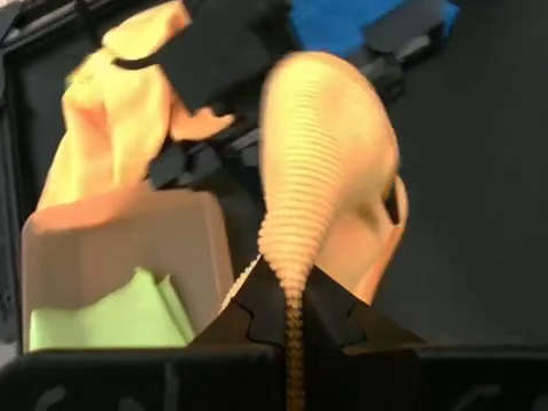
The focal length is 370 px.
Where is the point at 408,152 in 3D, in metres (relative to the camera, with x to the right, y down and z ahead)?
(0.124, -0.049, 0.352)

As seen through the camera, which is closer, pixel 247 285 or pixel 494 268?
pixel 247 285

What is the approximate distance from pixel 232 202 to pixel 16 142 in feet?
0.964

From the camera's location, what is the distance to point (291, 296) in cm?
8.5

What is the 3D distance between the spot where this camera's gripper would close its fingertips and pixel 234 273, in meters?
0.248

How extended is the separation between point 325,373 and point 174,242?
32.1 centimetres

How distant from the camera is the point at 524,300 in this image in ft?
0.990

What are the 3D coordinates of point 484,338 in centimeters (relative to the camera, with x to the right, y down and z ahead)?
(16.6, 10.6, 30.0)

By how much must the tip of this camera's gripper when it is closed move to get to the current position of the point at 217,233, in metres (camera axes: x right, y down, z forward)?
(-0.054, 0.005, 0.221)

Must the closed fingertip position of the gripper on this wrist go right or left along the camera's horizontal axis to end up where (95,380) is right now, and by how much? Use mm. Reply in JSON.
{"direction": "left", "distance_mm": 21}

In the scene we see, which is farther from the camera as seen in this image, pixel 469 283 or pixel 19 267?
pixel 19 267

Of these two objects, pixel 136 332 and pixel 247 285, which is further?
pixel 136 332

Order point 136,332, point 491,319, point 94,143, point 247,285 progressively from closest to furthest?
1. point 247,285
2. point 491,319
3. point 136,332
4. point 94,143

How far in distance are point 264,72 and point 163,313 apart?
245 millimetres

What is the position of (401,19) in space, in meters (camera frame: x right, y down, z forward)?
(0.124, -0.182, 0.371)

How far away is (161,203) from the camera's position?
36.4 centimetres

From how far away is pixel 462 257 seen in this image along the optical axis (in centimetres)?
31.9

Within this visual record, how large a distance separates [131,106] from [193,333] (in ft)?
0.799

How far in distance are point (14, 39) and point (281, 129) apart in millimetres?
542

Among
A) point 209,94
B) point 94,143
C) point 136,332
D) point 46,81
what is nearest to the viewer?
point 209,94

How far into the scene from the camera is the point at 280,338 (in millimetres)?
63

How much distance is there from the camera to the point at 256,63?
193 mm

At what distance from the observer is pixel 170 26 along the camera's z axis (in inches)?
13.30

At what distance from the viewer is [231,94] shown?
0.686ft

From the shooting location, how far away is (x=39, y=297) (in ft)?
1.071

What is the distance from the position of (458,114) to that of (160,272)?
322 mm

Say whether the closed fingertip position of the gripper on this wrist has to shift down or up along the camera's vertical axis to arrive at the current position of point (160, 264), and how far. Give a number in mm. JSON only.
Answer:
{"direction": "down", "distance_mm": 39}
